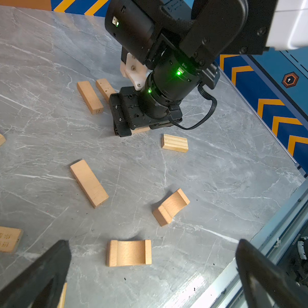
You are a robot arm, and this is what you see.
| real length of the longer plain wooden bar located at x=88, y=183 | 7.6 cm |
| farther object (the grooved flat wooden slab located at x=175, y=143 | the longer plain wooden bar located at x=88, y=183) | the grooved flat wooden slab |
